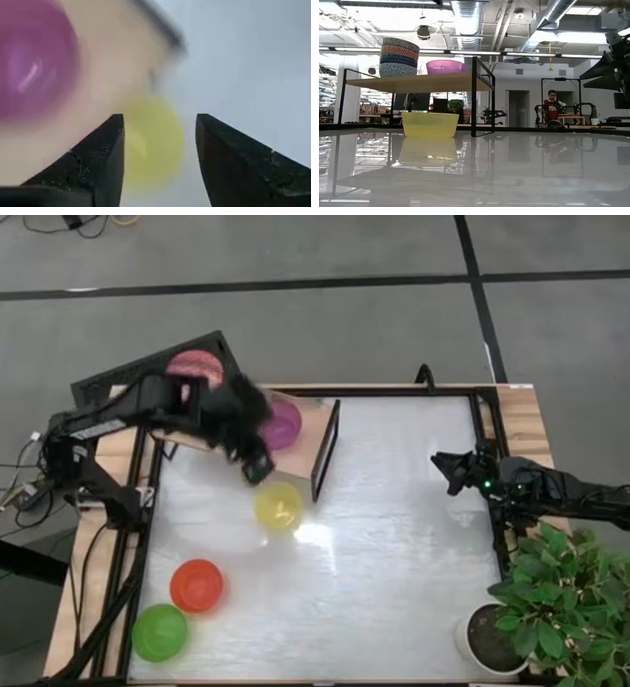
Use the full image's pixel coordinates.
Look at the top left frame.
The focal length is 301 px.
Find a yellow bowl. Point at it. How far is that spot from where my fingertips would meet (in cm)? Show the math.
Where the fingertips would meet: pixel (161, 128), depth ≈ 11.0 cm
Yellow bowl: pixel (154, 139), depth ≈ 48.3 cm
Forward = object depth - fingertip depth = 48.3 - 11.0 = 37.3 cm
Right of the fingertips ≈ 2.3 cm
Down from the fingertips ≈ 8.2 cm
Distance = √(forward² + right² + down²) = √(37.3² + 2.3² + 8.2²) = 38.3 cm
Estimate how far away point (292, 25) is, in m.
0.504
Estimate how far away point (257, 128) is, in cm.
46.3
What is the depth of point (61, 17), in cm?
29.7
